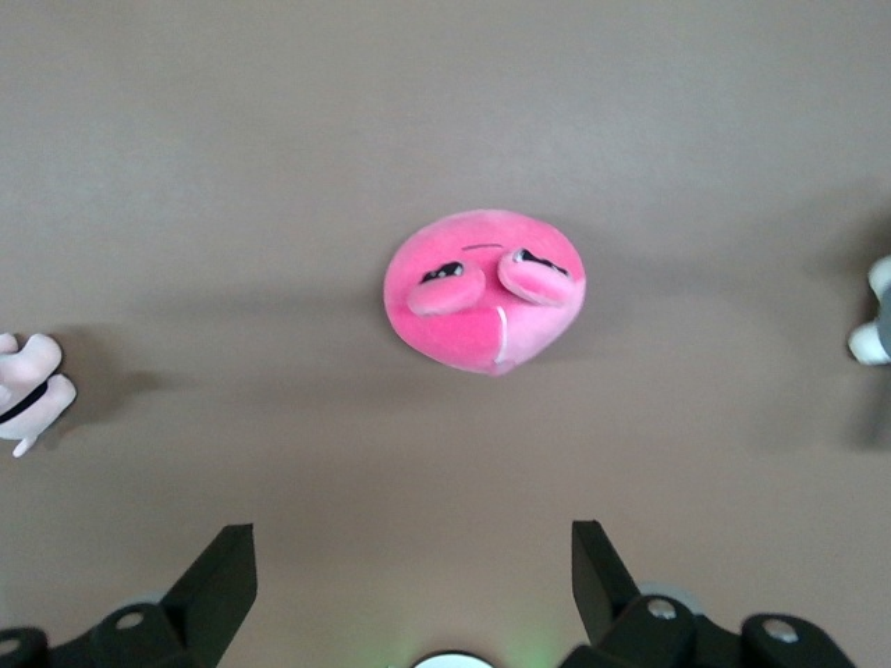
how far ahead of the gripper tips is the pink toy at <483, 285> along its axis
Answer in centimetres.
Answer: 25.1 cm.
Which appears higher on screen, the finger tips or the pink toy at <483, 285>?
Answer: The pink toy at <483, 285> is higher in the photo.
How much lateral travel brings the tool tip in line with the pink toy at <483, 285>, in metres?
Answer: Looks like 0.039 m right.
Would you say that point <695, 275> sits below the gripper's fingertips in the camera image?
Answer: No.
